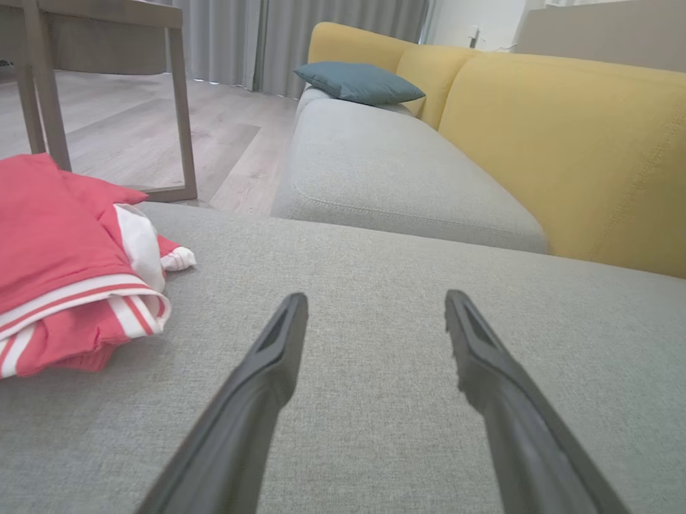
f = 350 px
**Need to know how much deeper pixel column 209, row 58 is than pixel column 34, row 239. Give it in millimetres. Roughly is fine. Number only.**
3134

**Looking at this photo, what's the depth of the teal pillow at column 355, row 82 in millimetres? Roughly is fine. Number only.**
1594

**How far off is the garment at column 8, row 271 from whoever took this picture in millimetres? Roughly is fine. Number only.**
207

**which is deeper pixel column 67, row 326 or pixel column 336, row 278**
pixel column 336, row 278

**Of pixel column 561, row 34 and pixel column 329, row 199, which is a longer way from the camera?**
pixel column 561, row 34

